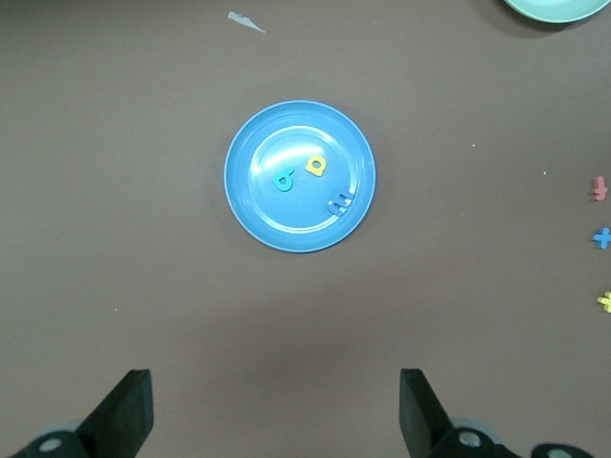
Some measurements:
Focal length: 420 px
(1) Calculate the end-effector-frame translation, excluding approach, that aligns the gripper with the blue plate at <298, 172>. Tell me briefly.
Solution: 0.1 inches to the right and 3.6 inches up, roughly.
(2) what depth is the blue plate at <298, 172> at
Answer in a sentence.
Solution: Its depth is about 22.3 inches.
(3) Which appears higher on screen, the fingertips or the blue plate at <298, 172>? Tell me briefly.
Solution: In the photo, the blue plate at <298, 172> appears higher than the fingertips.
